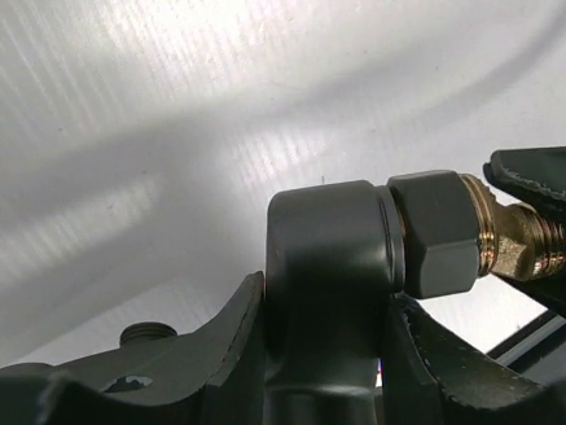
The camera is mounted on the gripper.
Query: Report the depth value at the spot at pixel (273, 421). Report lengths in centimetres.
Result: 12.4 centimetres
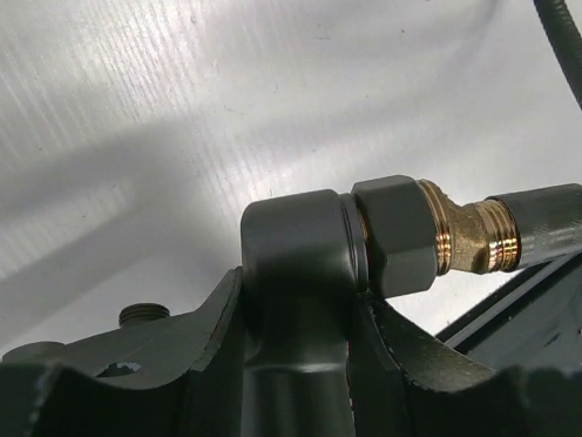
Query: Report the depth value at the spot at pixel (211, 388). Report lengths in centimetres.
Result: 8.5 centimetres
